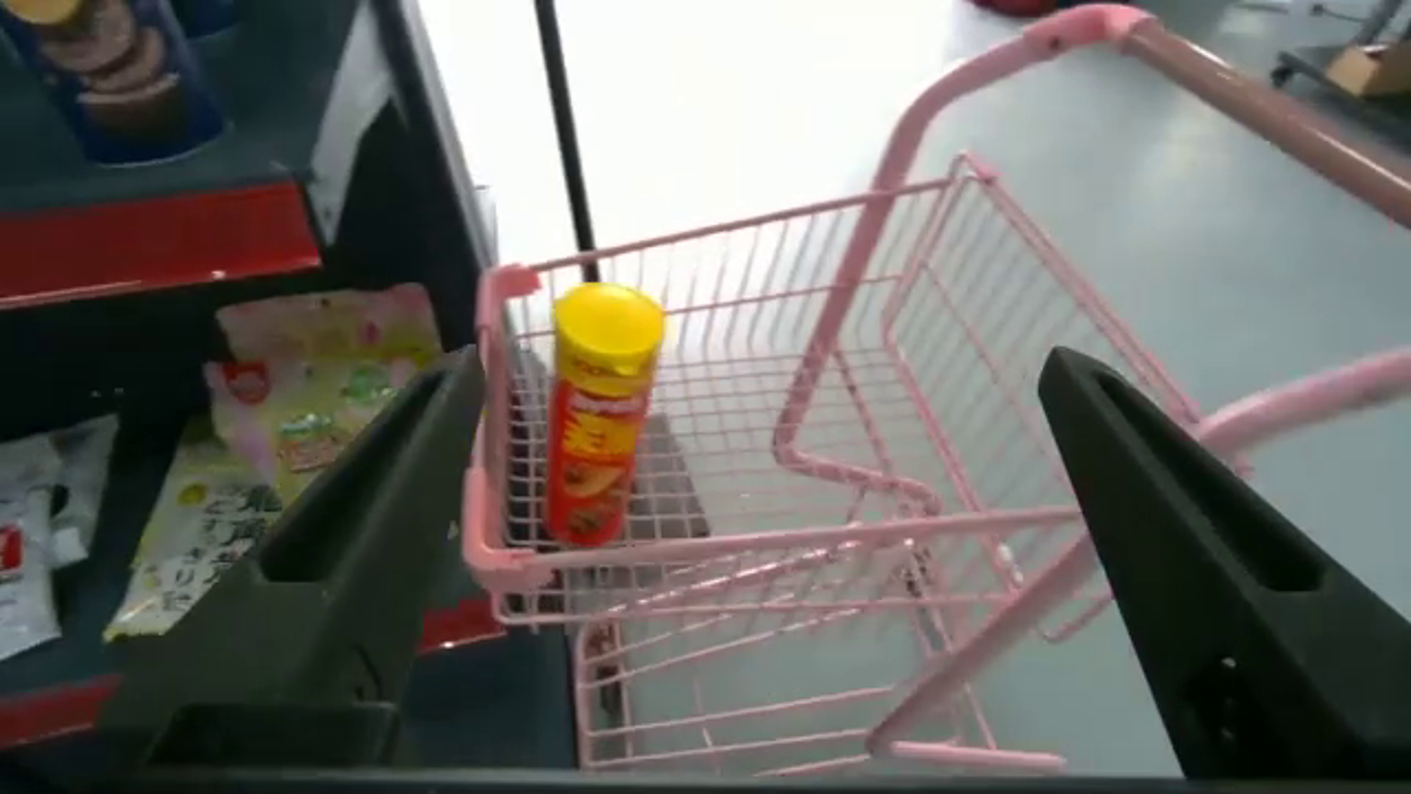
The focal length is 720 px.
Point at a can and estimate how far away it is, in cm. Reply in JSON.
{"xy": [609, 320], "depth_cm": 44.2}
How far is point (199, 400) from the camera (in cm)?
78.0
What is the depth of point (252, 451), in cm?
60.3
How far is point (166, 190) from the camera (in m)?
0.335
